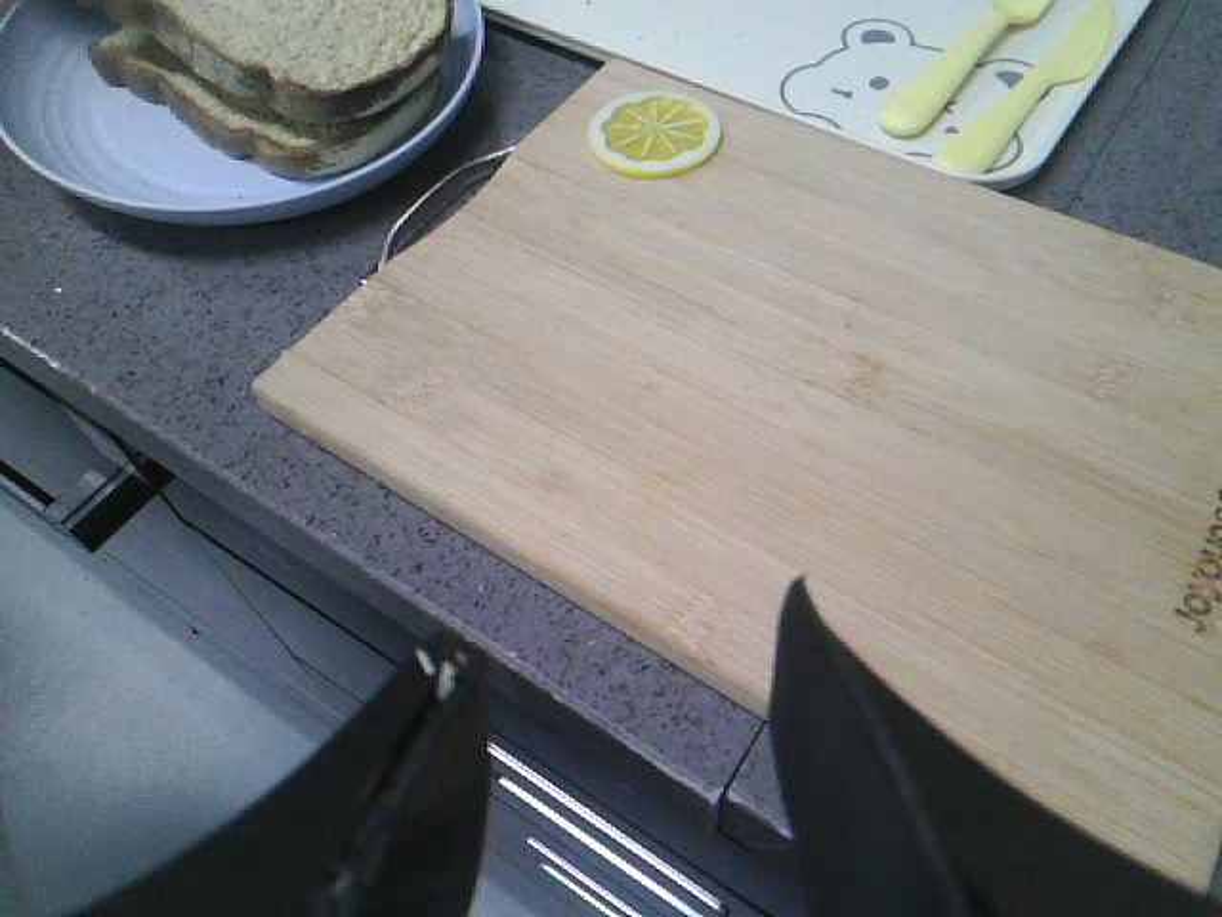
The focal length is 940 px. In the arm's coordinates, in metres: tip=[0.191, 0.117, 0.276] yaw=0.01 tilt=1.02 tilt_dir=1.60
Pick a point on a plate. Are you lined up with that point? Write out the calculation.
Plate: pixel (111, 148)
Where the gripper would land if lowered straight down: below the picture
Gap right in the picture ≈ -0.243 m
Gap up in the picture ≈ 0.340 m
Picture right, in the arm's axes = (cos(yaw), sin(yaw)) = (cos(0.01), sin(0.01)) = (1.000, 0.010)
Picture up, in the arm's axes = (-sin(yaw), cos(yaw)) = (-0.010, 1.000)
Move = gap right × picture right + gap up × picture up = -0.243 × (1.000, 0.010) + 0.340 × (-0.010, 1.000) = (-0.246, 0.338) m
Goal = tip + move = (0.191, 0.117) + (-0.246, 0.338) = (-0.055, 0.455) m
Distance to move = √((-0.246)² + 0.338²) = 0.418 m
Lined up (within 0.02 m)? 0.418 ≥ 0.02, so no
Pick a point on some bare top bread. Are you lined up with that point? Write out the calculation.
Bare top bread: pixel (325, 62)
Where the gripper would land if lowered straight down: below the picture
Gap right in the picture ≈ -0.125 m
Gap up in the picture ≈ 0.327 m
Picture right, in the arm's axes = (cos(yaw), sin(yaw)) = (cos(0.01), sin(0.01)) = (1.000, 0.010)
Picture up, in the arm's axes = (-sin(yaw), cos(yaw)) = (-0.010, 1.000)
Move = gap right × picture right + gap up × picture up = -0.125 × (1.000, 0.010) + 0.327 × (-0.010, 1.000) = (-0.128, 0.326) m
Goal = tip + move = (0.191, 0.117) + (-0.128, 0.326) = (0.063, 0.443) m
Distance to move = √((-0.128)² + 0.326²) = 0.350 m
Lined up (within 0.02 m)? 0.350 ≥ 0.02, so no
